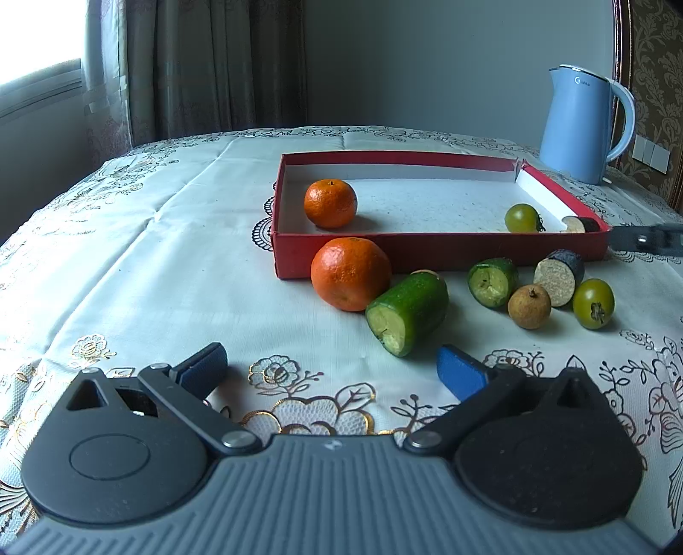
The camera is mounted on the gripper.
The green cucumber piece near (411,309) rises 1.2 inches from the table.
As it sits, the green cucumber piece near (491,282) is 1.0 inches tall.
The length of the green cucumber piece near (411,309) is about 1.9 inches.
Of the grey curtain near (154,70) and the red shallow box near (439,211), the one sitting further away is the grey curtain.
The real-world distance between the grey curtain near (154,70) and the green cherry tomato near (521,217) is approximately 33.6 inches.
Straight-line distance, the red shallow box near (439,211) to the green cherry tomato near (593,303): 6.9 inches.
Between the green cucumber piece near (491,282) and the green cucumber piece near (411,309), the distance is 2.8 inches.
